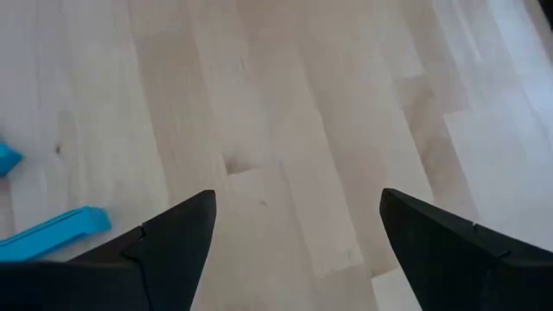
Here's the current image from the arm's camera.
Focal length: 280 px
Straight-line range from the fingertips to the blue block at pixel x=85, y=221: five inches.
